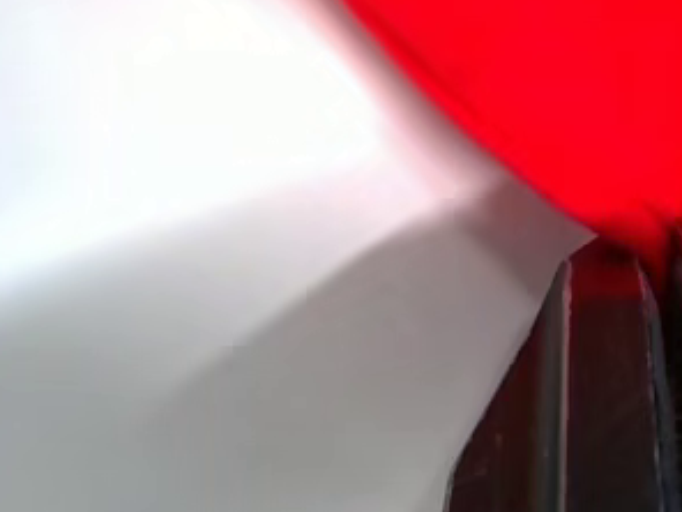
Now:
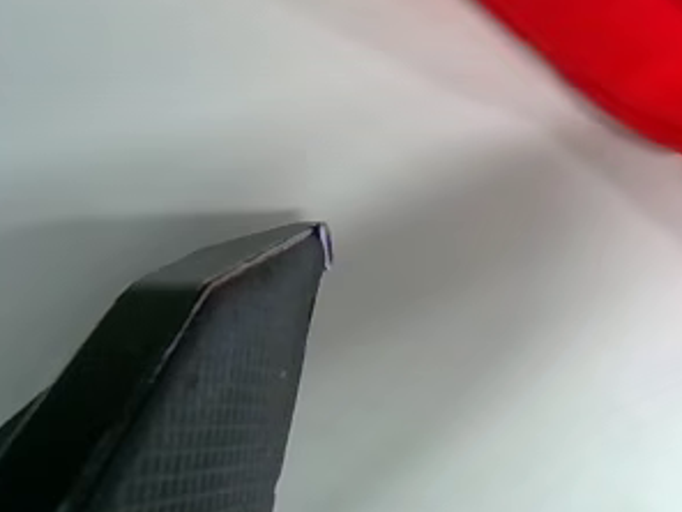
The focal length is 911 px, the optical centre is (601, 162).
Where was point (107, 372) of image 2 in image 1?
on the gripper
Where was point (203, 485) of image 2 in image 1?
on the gripper
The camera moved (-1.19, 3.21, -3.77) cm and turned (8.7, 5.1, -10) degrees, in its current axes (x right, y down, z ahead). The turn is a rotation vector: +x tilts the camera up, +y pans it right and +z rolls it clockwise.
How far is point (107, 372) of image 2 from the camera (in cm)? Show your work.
In image 1: it moves with the camera, so can't triangulate
Depth ≈ 6.3 cm
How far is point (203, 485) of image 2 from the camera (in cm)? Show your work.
In image 1: it moves with the camera, so can't triangulate
Depth ≈ 6.9 cm
